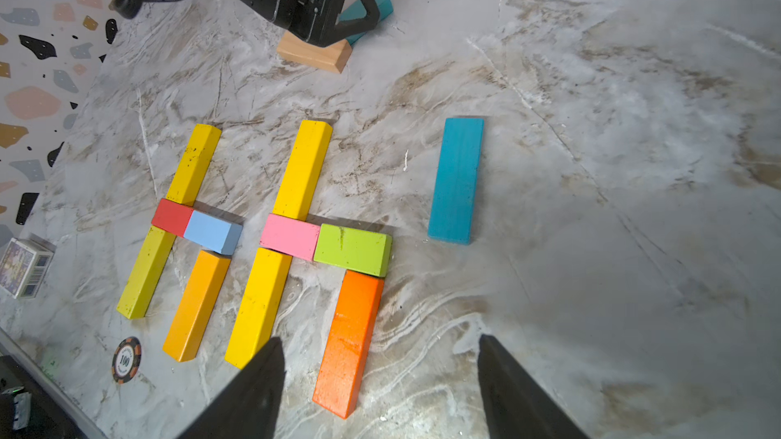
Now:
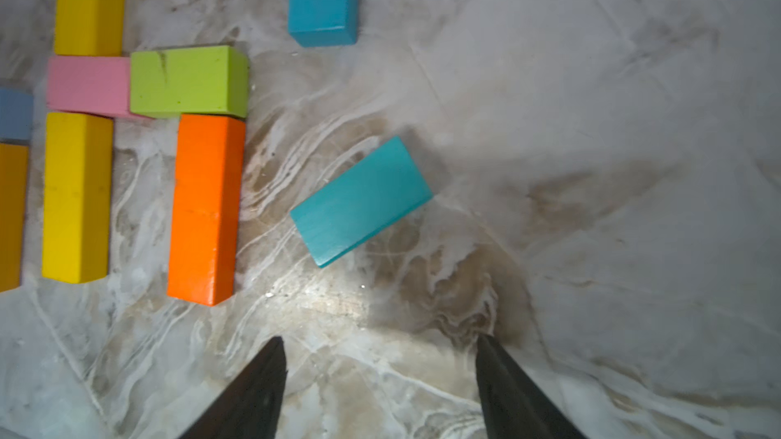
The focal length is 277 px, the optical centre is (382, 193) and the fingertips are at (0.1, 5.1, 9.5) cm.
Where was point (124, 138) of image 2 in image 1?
[296, 269]
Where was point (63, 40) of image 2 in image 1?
[279, 206]
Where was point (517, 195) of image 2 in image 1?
[592, 388]
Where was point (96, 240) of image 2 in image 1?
[264, 340]
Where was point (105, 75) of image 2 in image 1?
[301, 234]
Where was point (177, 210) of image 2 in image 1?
[332, 336]
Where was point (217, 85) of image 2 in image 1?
[375, 258]
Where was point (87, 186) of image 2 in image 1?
[271, 301]
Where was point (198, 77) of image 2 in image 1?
[363, 250]
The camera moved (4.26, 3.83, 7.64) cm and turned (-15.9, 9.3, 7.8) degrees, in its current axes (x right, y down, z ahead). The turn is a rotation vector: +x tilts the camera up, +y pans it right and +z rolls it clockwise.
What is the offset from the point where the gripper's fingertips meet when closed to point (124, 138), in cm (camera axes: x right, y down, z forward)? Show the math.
Same point in image 1: (296, 269)
Lens distortion: small
Corrected for the turn = (296, 269) rotated by (15.9, -9.3, -7.8) degrees = (255, 207)
Disparity in x = 255 − 124 = 131 px
Pixels from centre = 255 − 382 = -127 px
Depth = (focal length × move right − pixels from centre × move ahead) / disparity = (277 × 4.26 − (-127) × 7.64) / 131 = (1180.02 − (-970.28)) / 131 = 2150.3 / 131 = 16.4 cm
Right of the camera ≈ -15.3 cm
Down from the camera ≈ -3.0 cm
From the fingertips = (right, down, depth) − fingertips = (-15.3, -3.0, 16.4) − (0.1, 5.1, 9.5) = (-15.4, -8.1, 6.9) cm
If I closed now, would that point be between the fingertips? no
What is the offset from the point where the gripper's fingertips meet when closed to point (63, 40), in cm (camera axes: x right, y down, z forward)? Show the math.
Same point in image 1: (279, 206)
Lens distortion: small
Corrected for the turn = (279, 206) rotated by (15.9, -9.3, -7.8) degrees = (219, 145)
Disparity in x = 219 − 63 = 156 px
Pixels from centre = 219 − 382 = -163 px
Depth = (focal length × move right − pixels from centre × move ahead) / disparity = (277 × 4.26 − (-163) × 7.64) / 156 = (1180.02 − (-1245.32)) / 156 = 2425.34 / 156 = 15.5 cm
Right of the camera ≈ -17.9 cm
Down from the camera ≈ -7.9 cm
From the fingertips = (right, down, depth) − fingertips = (-17.9, -7.9, 15.5) − (0.1, 5.1, 9.5) = (-18.0, -13.0, 6.0) cm
If I closed now, would that point be between the fingertips? no
